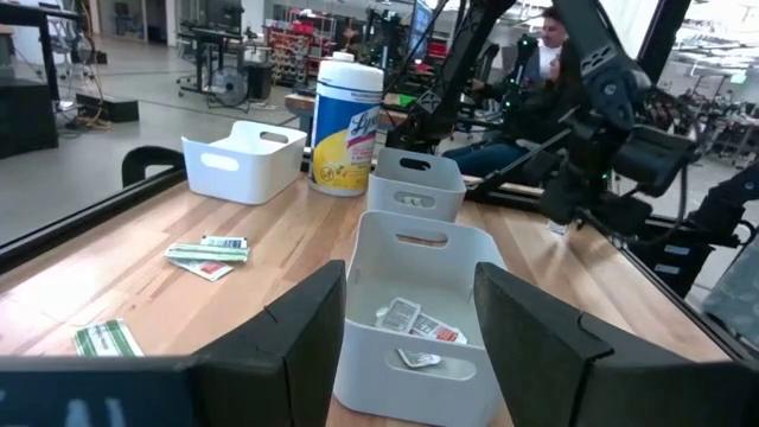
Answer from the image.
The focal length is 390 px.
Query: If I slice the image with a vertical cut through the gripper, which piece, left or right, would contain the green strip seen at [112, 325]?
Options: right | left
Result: left
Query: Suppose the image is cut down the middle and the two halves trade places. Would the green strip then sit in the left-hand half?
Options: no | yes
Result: no
